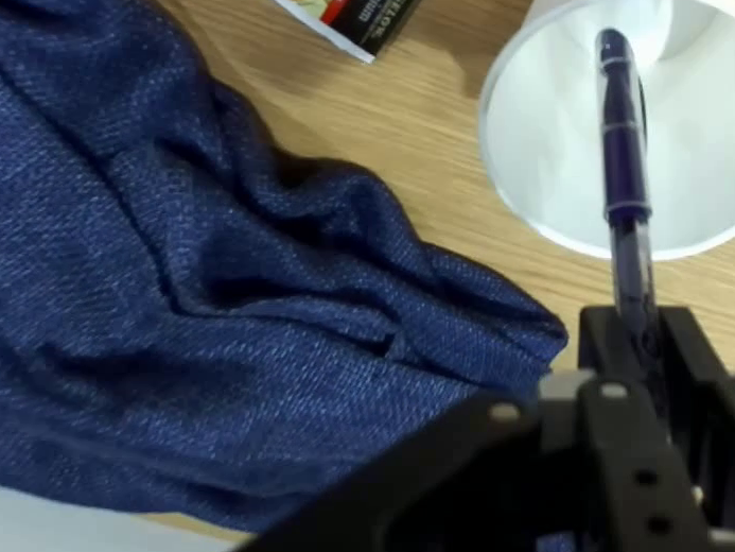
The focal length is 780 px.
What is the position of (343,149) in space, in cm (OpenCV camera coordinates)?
(-1.0, -5.7, 35.8)

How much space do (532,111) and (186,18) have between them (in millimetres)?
169

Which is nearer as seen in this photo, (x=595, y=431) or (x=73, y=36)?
(x=595, y=431)

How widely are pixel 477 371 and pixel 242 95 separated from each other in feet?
0.56

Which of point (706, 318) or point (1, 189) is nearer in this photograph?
point (1, 189)

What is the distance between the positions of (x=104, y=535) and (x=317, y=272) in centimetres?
40.9

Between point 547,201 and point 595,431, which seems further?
point 547,201

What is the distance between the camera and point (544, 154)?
22.6 cm

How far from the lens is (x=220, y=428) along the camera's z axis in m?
0.39

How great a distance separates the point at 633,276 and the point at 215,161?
0.21 m

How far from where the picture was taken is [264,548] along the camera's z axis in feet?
0.31

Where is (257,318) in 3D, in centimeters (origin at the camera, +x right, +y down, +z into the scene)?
(-4.8, 1.9, 36.2)

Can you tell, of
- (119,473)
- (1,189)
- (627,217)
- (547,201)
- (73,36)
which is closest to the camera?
(627,217)

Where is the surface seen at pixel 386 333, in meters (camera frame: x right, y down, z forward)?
(0.010, 0.028, 0.377)

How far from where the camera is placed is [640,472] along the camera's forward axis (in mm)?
94

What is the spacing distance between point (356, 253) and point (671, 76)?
17.4 cm

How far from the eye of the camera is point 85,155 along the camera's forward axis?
0.35m

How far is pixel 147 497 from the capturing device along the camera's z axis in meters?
0.46

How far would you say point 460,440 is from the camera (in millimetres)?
112

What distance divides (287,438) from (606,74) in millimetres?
266

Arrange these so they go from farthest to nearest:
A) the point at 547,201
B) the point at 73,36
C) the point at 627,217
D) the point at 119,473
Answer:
1. the point at 119,473
2. the point at 73,36
3. the point at 547,201
4. the point at 627,217

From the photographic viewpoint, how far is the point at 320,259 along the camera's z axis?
35.0 cm

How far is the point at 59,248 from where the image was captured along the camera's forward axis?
357mm
